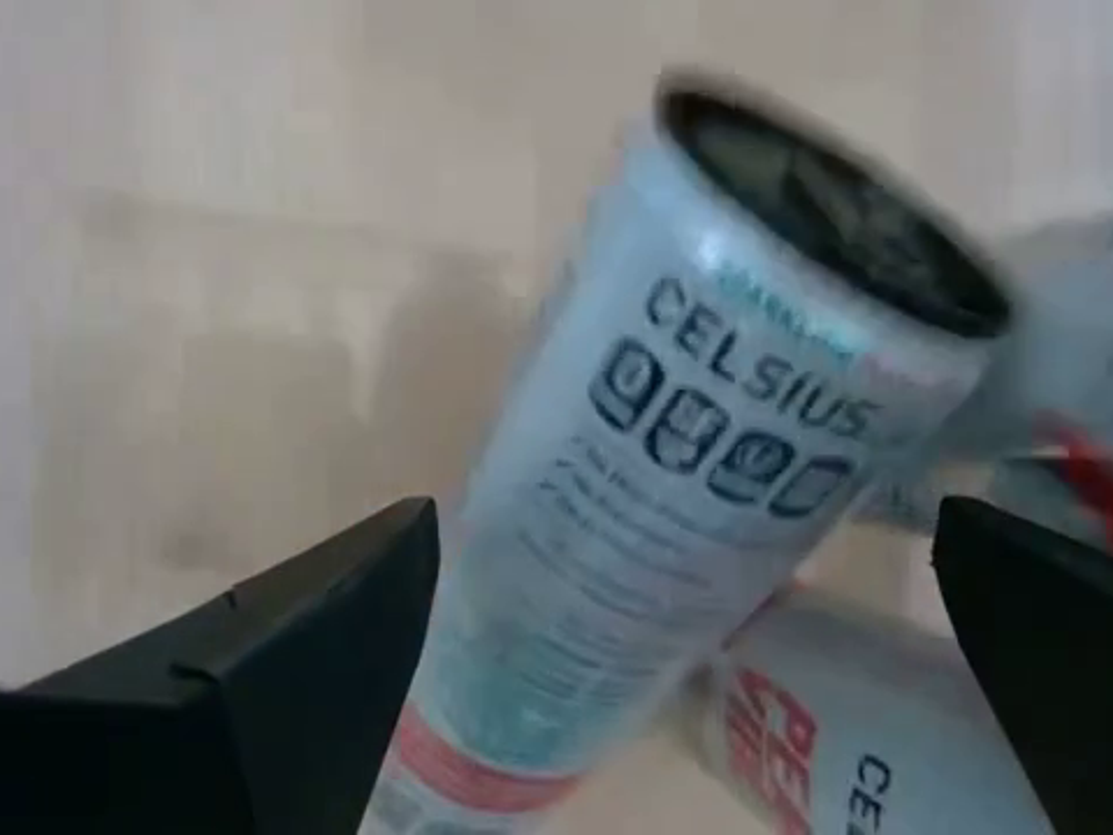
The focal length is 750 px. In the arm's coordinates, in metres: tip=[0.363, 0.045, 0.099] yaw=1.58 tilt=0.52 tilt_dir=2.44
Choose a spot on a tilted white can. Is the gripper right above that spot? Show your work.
Tilted white can: at (694, 467)
Spot straight below the gripper: (693, 540)
Gap right in the picture ≈ -0.006 m
Gap up in the picture ≈ 0.011 m
Picture right, in the arm's axes = (cos(yaw), sin(yaw)) = (cos(1.58), sin(1.58)) = (-0.009, 1.000)
Picture up, in the arm's axes = (-sin(yaw), cos(yaw)) = (-1.000, -0.009)
Move = gap right × picture right + gap up × picture up = -0.006 × (-0.009, 1.000) + 0.011 × (-1.000, -0.009) = (-0.011, -0.006) m
Goal = tip + move = (0.363, 0.045) + (-0.011, -0.006) = (0.352, 0.039) m
Length of the move = √((-0.011)² + (-0.006)²) = 0.013 m
Lined up (within 0.02 m)? 0.013 < 0.02, so yes
